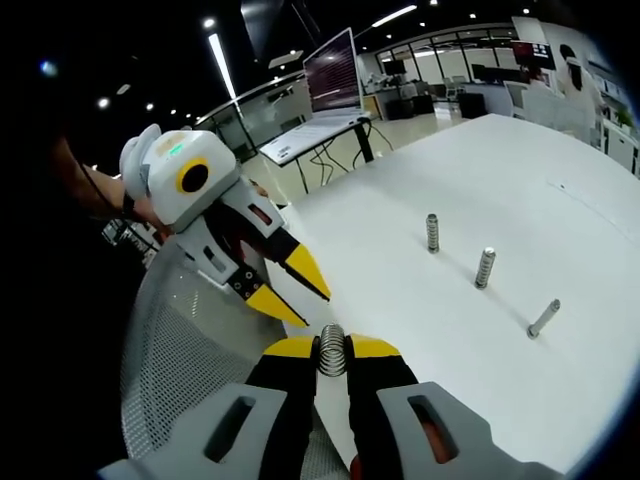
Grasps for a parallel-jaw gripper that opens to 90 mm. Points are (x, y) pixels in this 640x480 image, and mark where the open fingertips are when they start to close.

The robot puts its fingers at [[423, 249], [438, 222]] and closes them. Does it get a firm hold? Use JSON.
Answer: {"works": true}

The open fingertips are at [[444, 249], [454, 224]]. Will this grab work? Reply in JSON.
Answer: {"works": false, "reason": "slips"}

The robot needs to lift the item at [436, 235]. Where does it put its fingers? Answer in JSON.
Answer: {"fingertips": [[425, 245], [439, 227]]}

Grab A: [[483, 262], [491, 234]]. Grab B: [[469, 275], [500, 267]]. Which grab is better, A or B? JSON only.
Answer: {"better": "B", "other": "finger_hits_object"}

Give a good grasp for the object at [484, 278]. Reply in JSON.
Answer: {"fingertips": [[467, 277], [501, 264]]}

